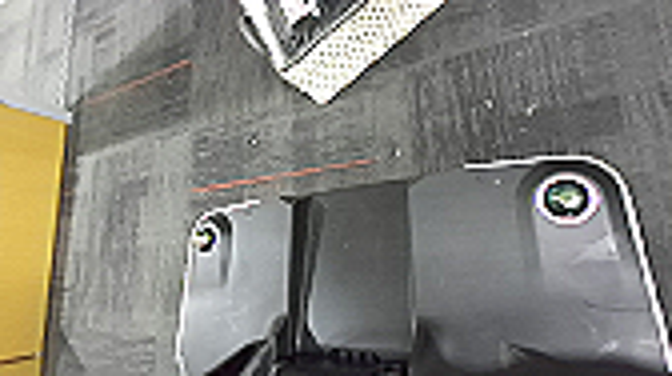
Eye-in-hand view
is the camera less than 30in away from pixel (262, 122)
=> no
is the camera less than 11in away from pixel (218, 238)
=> no
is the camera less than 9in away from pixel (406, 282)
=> no
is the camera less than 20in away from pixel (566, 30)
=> no
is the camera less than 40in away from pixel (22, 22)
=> no
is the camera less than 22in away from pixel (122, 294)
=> no
